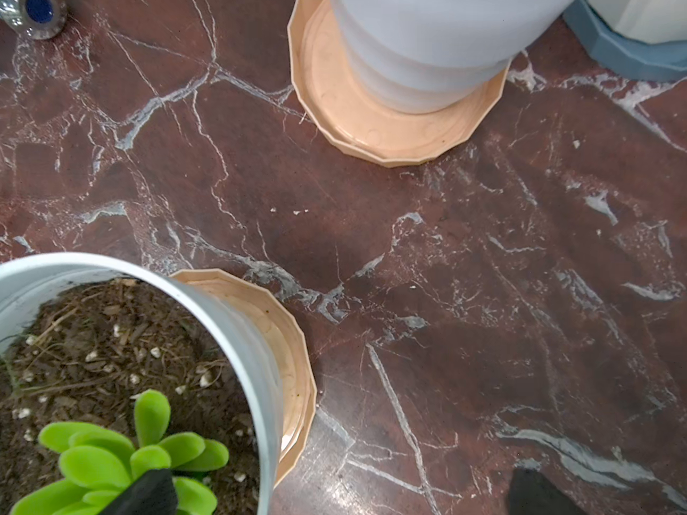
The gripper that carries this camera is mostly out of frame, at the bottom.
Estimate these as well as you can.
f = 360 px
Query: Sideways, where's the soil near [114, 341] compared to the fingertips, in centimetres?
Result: 9.2 cm left
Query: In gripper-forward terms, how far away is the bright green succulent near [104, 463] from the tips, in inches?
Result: 0.6 in
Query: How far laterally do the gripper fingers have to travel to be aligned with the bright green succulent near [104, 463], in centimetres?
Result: 7.6 cm left
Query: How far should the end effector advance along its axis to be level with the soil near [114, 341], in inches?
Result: 2.3 in
